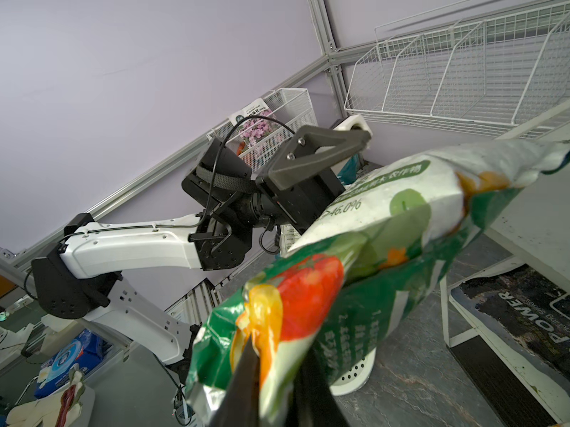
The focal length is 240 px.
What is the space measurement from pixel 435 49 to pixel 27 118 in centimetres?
86.0

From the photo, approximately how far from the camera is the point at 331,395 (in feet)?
0.223

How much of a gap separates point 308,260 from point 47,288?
1.305 ft

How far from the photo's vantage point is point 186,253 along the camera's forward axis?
0.287 metres

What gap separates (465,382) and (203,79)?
0.805 m

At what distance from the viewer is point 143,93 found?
57.1 cm

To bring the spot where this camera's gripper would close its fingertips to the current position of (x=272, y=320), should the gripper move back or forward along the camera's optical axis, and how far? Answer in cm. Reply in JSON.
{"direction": "back", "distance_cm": 2.7}

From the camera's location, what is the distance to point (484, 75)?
46.1cm

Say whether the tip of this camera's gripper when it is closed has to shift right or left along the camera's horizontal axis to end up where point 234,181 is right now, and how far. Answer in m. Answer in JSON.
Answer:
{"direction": "left", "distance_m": 0.049}

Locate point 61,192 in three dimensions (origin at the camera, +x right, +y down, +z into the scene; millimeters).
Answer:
(-550, -48, 564)

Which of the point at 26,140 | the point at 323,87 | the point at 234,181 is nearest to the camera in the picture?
the point at 234,181

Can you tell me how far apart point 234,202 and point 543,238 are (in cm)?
25.7

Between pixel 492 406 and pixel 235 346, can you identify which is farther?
pixel 492 406

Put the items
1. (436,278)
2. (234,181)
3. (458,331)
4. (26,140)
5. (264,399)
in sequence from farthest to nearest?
(26,140) > (458,331) > (234,181) > (436,278) > (264,399)

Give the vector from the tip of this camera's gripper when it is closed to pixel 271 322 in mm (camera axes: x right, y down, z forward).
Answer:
(-1, -19, -28)

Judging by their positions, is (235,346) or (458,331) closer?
(235,346)

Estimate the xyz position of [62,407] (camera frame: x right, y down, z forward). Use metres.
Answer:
(-0.610, 0.495, 0.643)

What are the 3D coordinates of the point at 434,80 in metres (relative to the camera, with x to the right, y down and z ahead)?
(0.333, -0.279, 0.545)

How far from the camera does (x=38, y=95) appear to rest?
0.488 meters

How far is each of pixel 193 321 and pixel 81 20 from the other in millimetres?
740

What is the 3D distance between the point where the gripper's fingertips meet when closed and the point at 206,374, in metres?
0.028

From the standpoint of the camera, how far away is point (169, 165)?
25.08 inches

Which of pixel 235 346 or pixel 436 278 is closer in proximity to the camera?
pixel 235 346

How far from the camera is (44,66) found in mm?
478

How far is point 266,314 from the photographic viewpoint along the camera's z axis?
0.231 feet

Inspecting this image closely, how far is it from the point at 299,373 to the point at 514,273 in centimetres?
36.6

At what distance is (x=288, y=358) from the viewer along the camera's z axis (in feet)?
0.214
